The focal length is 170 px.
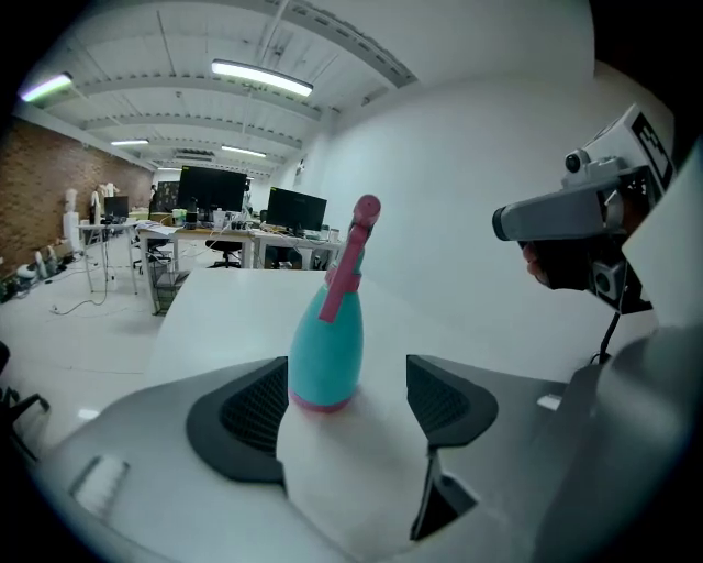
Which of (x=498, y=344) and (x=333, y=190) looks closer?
(x=498, y=344)

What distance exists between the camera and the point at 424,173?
1.097 metres

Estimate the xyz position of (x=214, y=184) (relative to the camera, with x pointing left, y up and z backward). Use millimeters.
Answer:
(1162, 803, -1063)

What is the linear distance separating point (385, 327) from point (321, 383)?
250mm

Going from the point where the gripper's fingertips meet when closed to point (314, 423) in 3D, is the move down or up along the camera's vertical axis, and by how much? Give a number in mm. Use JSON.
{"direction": "down", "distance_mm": 98}

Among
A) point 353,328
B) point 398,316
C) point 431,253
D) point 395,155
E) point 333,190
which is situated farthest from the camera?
point 333,190

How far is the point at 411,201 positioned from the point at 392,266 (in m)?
0.554

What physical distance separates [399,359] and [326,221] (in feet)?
7.202

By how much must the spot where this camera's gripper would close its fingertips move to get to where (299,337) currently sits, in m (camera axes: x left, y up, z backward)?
(0.052, 0.003, -0.024)

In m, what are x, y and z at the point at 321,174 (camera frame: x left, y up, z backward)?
(0.467, 1.647, -2.355)

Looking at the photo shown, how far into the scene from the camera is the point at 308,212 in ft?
5.230

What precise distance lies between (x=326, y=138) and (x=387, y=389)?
3.100m

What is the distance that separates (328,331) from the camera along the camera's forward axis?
12.3cm

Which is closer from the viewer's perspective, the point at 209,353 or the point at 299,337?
the point at 299,337

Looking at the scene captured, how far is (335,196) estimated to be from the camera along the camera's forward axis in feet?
6.685

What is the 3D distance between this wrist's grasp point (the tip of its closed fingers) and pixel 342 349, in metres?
0.024

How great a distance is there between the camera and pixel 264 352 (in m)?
0.214

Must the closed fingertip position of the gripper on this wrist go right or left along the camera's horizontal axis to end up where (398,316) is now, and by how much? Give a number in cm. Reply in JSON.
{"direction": "right", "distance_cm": 11.6}

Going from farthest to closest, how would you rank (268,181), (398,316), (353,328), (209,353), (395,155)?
(268,181) → (395,155) → (398,316) → (209,353) → (353,328)

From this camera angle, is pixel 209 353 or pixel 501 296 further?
pixel 501 296

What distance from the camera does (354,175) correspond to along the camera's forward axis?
1745 mm

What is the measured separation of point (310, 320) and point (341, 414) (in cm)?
12.1

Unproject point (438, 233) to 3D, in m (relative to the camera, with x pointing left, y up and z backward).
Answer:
(-0.614, 0.310, -1.055)

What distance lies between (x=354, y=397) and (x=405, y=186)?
1466 mm

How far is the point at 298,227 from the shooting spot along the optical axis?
5.172 ft

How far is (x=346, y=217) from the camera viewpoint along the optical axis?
6.125 feet

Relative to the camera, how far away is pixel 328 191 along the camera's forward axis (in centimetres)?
217.8
